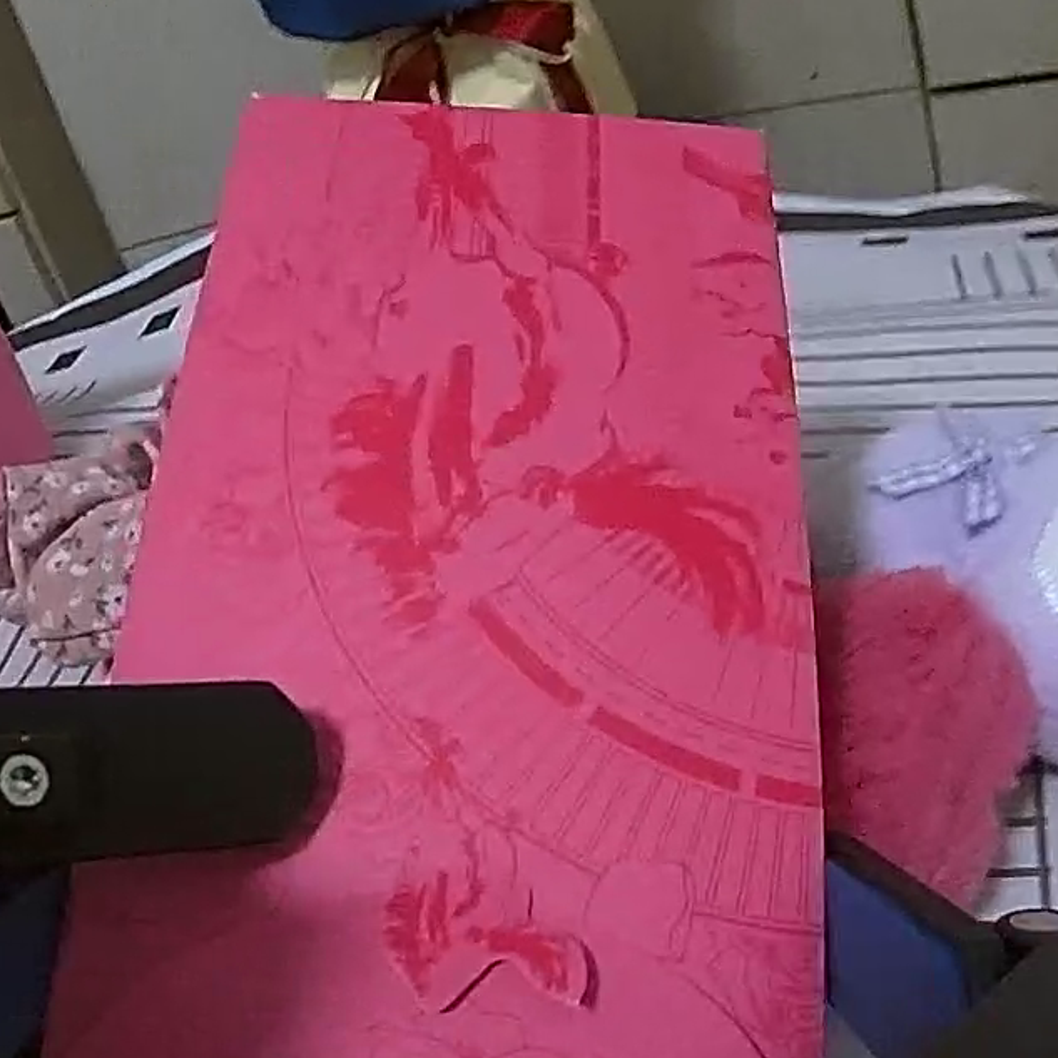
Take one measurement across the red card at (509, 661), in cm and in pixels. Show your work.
Actual size ≈ 8.1 cm
Opposite edges: (119, 654), (811, 667)
Apparent size = √((811 − 119)² + (667 − 654)²) = 692 px
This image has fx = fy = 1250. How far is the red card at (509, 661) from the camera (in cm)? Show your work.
Distance from the camera = focal length × actual size / apparent size = 1250 × 8.1 / 692 = 14.6 cm
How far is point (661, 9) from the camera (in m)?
0.860
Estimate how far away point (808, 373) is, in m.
0.305
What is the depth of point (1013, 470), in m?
0.207
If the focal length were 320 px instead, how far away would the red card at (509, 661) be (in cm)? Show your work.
Distance from the camera = focal length × actual size / apparent size = 320 × 8.1 / 692 = 3.7 cm
